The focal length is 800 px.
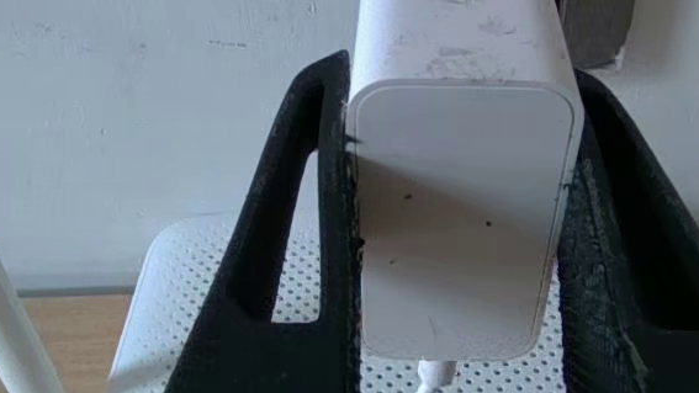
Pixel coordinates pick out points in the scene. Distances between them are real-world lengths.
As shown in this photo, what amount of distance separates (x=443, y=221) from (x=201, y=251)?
19.9cm

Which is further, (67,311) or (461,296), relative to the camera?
(67,311)

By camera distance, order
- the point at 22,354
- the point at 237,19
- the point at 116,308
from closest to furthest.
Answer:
the point at 22,354 < the point at 237,19 < the point at 116,308

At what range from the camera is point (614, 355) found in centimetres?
8.2

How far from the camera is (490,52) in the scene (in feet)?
0.33

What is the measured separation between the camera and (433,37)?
10.4 centimetres

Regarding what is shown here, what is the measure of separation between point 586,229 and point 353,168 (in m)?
0.03

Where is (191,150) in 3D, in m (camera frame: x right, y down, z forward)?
(-0.057, -0.017, 0.295)

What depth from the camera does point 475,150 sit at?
0.10 metres

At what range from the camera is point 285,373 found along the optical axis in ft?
0.26

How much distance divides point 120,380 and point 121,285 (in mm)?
86

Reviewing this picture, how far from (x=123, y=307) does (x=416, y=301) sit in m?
0.23

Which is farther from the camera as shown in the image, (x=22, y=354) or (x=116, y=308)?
(x=116, y=308)

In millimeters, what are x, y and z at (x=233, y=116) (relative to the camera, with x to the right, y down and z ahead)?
(-41, -29, 284)

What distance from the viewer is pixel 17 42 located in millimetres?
265

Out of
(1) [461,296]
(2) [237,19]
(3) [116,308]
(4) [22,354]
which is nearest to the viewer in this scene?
(1) [461,296]

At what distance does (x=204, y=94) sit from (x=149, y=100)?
1.9 cm

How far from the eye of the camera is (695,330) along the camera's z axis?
80 mm

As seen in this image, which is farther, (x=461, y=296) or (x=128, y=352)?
(x=128, y=352)

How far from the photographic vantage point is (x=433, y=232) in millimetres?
113

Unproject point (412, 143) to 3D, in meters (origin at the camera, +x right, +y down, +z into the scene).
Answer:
(0.008, -0.007, 0.104)

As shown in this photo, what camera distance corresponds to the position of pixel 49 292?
0.34m

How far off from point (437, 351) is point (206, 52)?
16.6 centimetres
